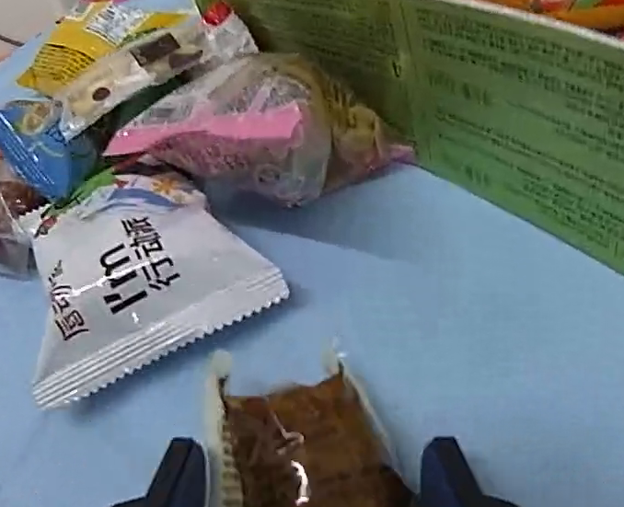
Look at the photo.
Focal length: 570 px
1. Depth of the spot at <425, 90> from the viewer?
about 6.6 inches
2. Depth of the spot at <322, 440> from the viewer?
about 4.4 inches
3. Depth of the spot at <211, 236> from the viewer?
about 6.2 inches
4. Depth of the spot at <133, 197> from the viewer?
about 6.8 inches
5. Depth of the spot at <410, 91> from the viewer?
about 6.8 inches
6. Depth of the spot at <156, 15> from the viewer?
about 12.4 inches
